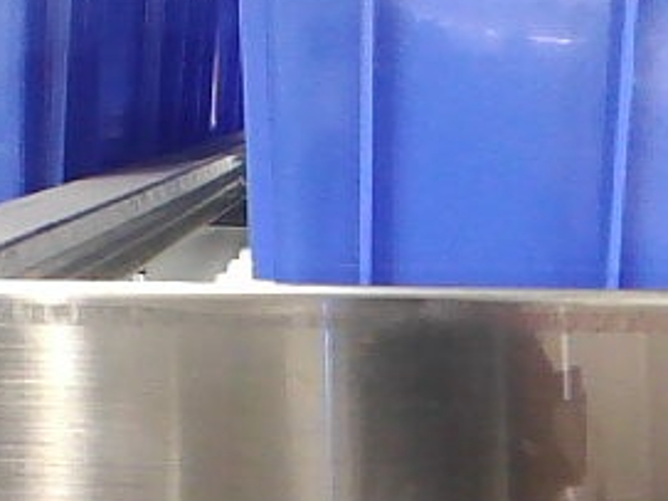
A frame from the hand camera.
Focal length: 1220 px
Kindly provide the distance between the spot at pixel (331, 55) and the spot at pixel (208, 401). (Unit: centimetres) Digits only.
9.5
Report the depth value at the spot at pixel (331, 55). (Unit: centimetres) Digits only.
32.0
Could you check if the spot at pixel (301, 383) is closer to the camera than 70 cm? Write 1 for yes and 0 for no.
1
So how far is the spot at pixel (472, 20) from the spot at pixel (462, 289) in centimetres? Digits only.
6.9
Quick one: depth of the spot at pixel (149, 462) in centimetres? Digits only.
31.4
What's the camera depth reading for the spot at pixel (462, 289) in centimetres? Digits only.
30.7
